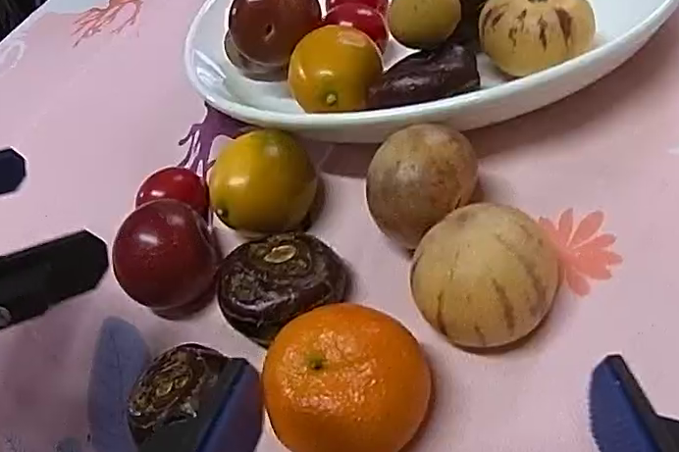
From the viewpoint of this photo, the small tan fruit near (484, 275) is 6 in away.
